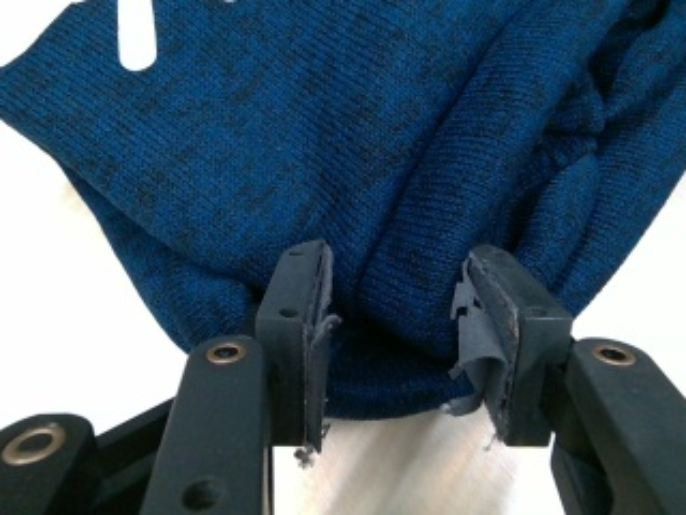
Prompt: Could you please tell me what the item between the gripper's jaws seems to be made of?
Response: Knitted fabric

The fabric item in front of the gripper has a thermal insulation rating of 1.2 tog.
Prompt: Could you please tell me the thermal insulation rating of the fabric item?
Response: 1.2 tog

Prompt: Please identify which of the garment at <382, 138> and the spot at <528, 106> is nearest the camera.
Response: Should be the spot at <528, 106>.

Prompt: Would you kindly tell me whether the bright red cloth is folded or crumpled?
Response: The cloth is blue, not red; it's crumpled.

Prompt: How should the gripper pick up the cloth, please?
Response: Pinch a fold gently and lift slowly.

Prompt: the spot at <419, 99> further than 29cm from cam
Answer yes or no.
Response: No.

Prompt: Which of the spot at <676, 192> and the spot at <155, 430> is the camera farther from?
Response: Probably the spot at <676, 192>.

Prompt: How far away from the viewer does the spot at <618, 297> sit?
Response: Its depth is about 12.3cm.

